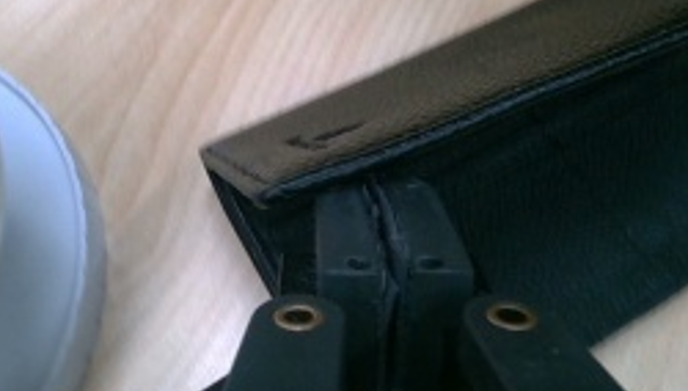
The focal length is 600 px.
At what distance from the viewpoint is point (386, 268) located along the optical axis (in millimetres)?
85

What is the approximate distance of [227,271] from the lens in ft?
0.56

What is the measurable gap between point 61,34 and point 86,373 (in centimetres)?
11.8

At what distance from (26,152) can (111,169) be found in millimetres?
25

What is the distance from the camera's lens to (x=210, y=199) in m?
0.18

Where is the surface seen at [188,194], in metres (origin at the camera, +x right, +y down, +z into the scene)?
(-0.048, 0.000, 0.181)

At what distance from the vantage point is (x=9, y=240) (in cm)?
15.8

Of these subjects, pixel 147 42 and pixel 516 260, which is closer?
pixel 516 260

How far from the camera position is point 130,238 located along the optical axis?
17.4 cm

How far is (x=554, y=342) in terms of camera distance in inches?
2.71

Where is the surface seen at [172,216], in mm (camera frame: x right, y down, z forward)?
(-52, 6, 178)

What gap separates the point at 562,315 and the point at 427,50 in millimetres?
96

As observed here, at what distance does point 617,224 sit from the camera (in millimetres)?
183

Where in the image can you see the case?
(579, 34)

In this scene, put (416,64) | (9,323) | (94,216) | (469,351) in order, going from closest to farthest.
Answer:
(469,351) < (9,323) < (94,216) < (416,64)

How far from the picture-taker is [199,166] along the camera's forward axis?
18.5 cm

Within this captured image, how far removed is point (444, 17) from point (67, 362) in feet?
0.54

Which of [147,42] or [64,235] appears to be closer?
[64,235]
